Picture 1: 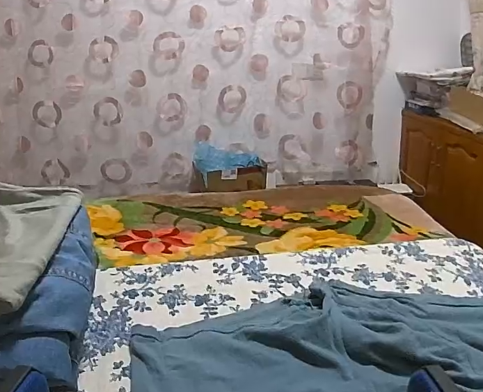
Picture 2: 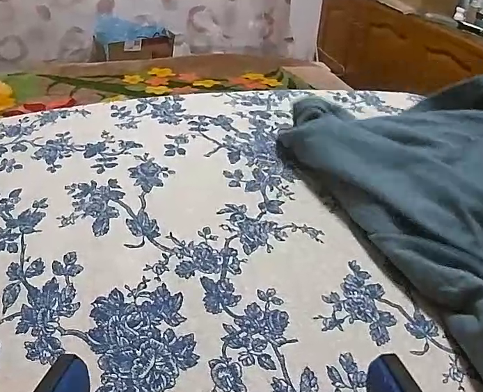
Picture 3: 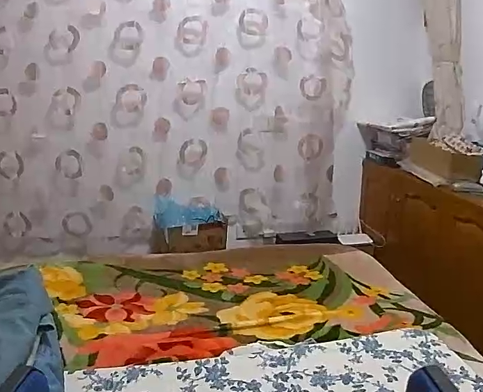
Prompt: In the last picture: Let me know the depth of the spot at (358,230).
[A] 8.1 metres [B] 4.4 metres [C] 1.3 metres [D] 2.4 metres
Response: [D]

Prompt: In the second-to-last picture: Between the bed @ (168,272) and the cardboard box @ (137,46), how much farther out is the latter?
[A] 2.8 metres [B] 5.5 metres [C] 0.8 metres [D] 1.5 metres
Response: [D]

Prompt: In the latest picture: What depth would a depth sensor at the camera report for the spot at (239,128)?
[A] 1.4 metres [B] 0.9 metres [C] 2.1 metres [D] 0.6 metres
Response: [C]

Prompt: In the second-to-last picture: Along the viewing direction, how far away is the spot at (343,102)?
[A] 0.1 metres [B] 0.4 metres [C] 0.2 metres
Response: [B]

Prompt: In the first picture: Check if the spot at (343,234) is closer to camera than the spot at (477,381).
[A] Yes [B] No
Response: [B]

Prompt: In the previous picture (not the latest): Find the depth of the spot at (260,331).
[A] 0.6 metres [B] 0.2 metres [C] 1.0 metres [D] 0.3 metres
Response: [B]

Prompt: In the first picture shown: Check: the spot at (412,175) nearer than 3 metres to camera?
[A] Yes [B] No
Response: [A]

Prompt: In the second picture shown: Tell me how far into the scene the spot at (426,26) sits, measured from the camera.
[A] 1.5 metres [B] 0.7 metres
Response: [A]

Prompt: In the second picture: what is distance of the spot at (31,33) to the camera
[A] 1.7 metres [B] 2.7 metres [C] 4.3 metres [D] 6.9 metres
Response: [A]

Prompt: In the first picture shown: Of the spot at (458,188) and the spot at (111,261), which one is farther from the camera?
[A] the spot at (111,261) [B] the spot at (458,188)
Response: [B]

